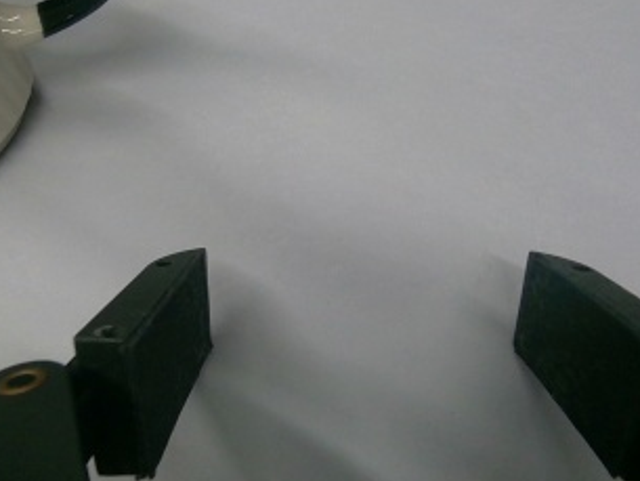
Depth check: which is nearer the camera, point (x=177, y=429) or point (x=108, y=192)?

point (x=177, y=429)

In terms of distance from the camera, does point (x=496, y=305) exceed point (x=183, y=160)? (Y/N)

N

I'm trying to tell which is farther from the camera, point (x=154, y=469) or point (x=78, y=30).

point (x=78, y=30)

